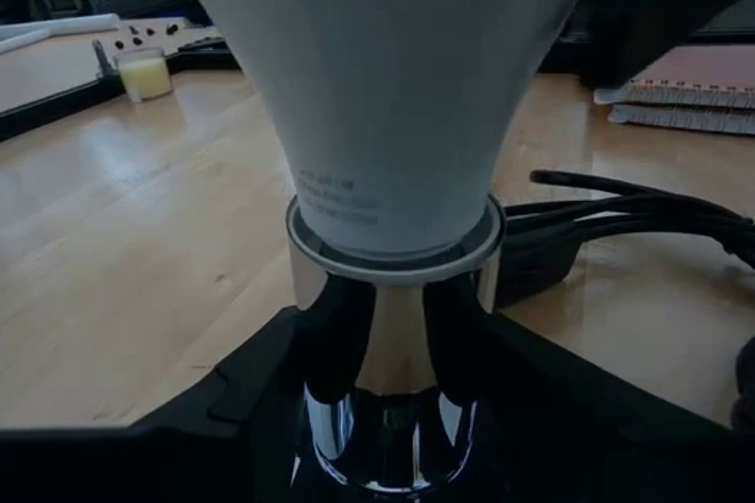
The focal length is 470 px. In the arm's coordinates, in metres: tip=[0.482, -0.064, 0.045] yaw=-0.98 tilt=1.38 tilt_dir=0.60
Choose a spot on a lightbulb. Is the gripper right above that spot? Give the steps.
Lightbulb: pixel (386, 116)
Spot straight below the gripper: (389, 446)
Gap right in the picture: about -0.003 m
Gap up in the picture: about -0.028 m, ignoring height (the point only appears above the landing spot because of the viewpoint)
Picture right, in the arm's axes = (cos(yaw), sin(yaw)) = (cos(-0.98), sin(-0.98)) = (0.557, -0.830)
Picture up, in the arm's axes = (-sin(yaw), cos(yaw)) = (0.830, 0.557)
Move = gap right * picture right + gap up * picture up = -0.003 * (0.557, -0.830) + (-0.028) * (0.830, 0.557) = (-0.025, -0.013) m
Target = tip + move = (0.482, -0.064) + (-0.025, -0.013) = (0.457, -0.077) m
Distance to move = sqrt((-0.025)^2 + (-0.013)^2) = 0.028 m
Lined up (within 0.02 m)? 0.028 >= 0.02, so no
